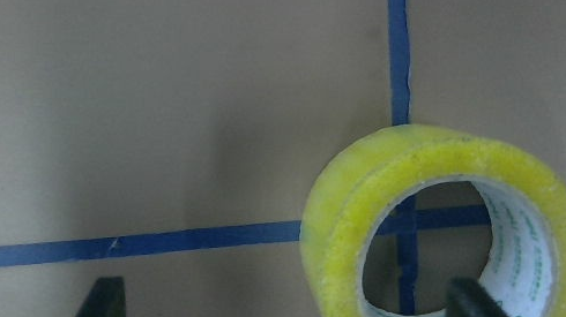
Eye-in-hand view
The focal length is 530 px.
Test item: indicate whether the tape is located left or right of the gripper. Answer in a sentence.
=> I'm going with right.
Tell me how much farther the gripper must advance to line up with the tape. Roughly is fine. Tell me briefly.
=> 47 millimeters.
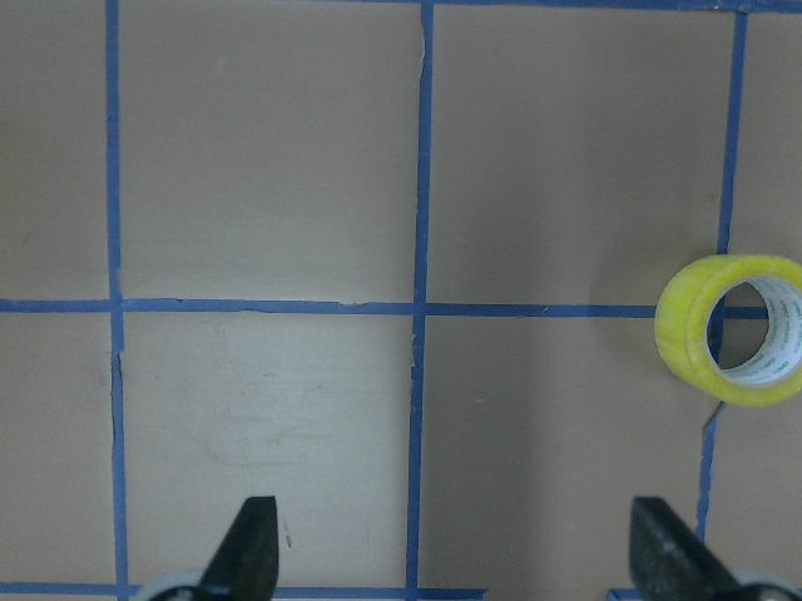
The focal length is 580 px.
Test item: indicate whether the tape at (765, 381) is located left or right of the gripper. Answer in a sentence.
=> I'm going with right.
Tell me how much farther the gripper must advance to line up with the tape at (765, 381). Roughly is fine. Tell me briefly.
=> 265 millimeters.
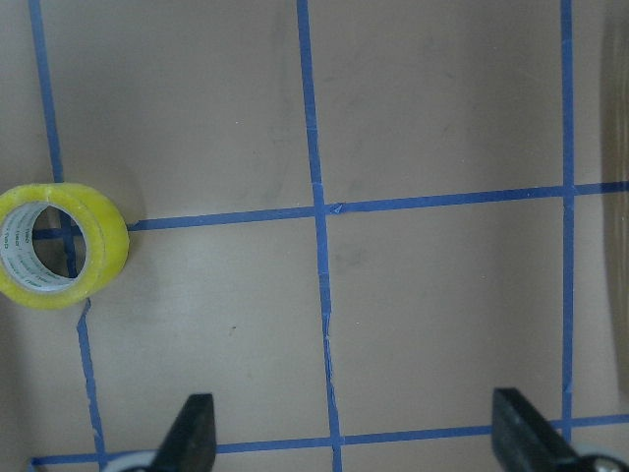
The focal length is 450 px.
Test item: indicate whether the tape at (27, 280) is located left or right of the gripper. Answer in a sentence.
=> I'm going with left.
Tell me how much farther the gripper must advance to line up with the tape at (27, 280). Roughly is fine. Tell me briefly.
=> 250 millimeters.
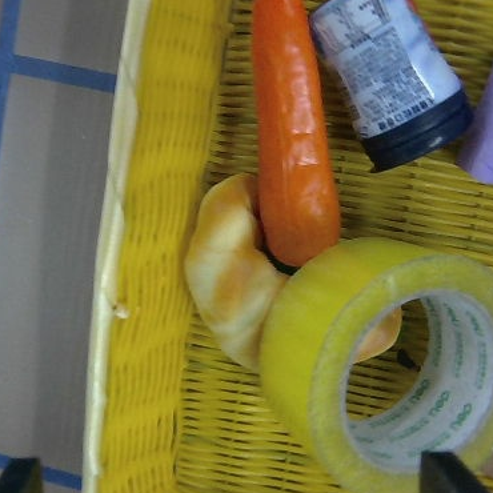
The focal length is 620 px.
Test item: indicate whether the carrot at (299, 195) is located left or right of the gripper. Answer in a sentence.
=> I'm going with right.
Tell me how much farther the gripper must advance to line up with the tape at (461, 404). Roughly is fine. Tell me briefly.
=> 121 millimeters.
